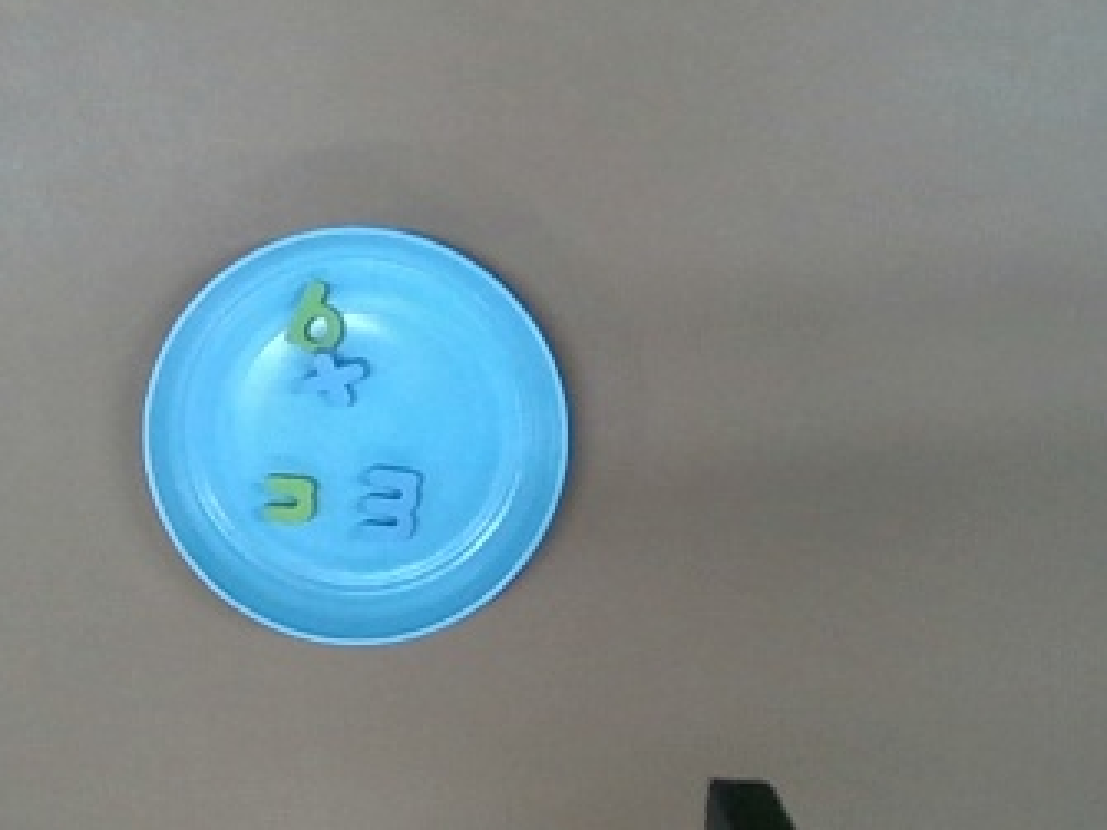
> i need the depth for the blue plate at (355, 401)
The depth is 62.0 cm.
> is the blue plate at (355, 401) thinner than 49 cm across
Yes.
